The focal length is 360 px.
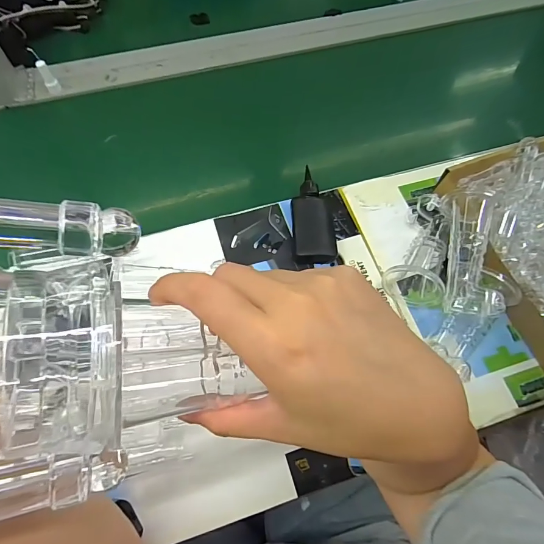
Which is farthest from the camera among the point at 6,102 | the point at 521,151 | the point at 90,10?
the point at 90,10

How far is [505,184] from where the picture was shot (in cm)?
47.7

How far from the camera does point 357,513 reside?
48.3cm

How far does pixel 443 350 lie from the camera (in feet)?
1.275

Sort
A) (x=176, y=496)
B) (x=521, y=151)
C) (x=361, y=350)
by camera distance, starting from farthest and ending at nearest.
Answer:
(x=521, y=151)
(x=176, y=496)
(x=361, y=350)

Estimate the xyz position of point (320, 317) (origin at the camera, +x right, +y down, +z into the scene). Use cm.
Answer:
(2.1, 2.0, 15.9)

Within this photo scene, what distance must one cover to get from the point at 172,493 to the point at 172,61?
2.128 feet

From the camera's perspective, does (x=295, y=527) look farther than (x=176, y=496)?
Yes

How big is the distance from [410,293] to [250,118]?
17.71 inches

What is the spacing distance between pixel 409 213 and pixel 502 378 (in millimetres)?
229

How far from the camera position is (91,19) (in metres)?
0.667

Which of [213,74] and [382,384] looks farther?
[213,74]

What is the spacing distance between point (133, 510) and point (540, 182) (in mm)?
584

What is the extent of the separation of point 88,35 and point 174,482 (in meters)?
0.787

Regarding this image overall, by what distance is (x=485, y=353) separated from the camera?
424 millimetres

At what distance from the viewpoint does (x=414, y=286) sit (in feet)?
1.510

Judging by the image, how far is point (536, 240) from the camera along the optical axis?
0.430 meters

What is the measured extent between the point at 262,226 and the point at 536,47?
89.6 cm

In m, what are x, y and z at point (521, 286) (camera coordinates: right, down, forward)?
(0.286, 0.016, 0.422)

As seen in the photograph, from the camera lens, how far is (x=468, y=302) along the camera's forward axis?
0.406 metres

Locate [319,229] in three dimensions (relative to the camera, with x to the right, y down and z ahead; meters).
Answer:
(0.062, -0.056, 0.476)

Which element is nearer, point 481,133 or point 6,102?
point 6,102

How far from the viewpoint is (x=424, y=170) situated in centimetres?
51.8
